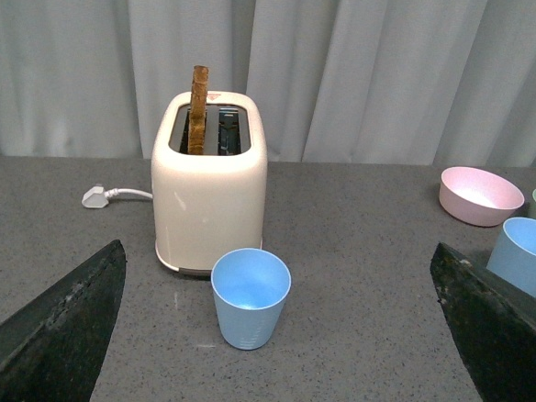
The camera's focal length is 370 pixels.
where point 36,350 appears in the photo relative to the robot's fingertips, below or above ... below
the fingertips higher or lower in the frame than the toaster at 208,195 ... lower
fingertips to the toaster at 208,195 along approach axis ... 247 mm
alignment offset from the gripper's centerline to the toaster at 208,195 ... 44 mm left; 131 mm down
